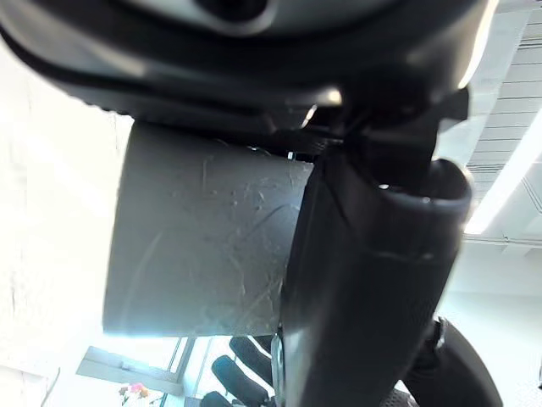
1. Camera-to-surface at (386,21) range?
About 0.041 meters.
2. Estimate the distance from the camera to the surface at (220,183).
About 0.073 meters.
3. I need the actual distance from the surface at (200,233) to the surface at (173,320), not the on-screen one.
About 0.026 meters.
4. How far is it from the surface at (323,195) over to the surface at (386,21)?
About 0.031 meters.
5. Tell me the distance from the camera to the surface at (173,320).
About 0.073 meters.
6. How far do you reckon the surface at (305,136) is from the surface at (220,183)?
About 0.027 meters.
